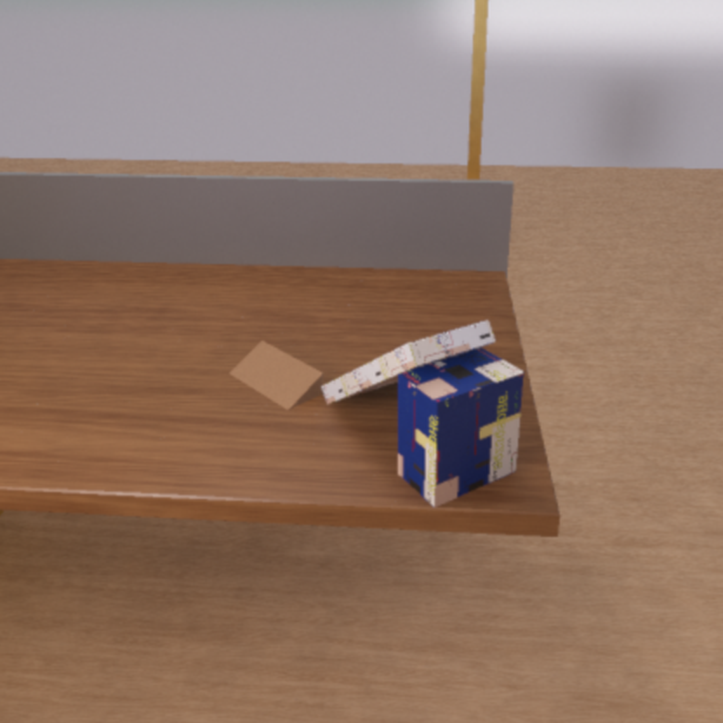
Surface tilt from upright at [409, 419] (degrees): 0
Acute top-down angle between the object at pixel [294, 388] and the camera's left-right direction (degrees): 48
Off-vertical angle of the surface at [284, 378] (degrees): 62
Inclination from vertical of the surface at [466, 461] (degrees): 0
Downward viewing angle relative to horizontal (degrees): 28
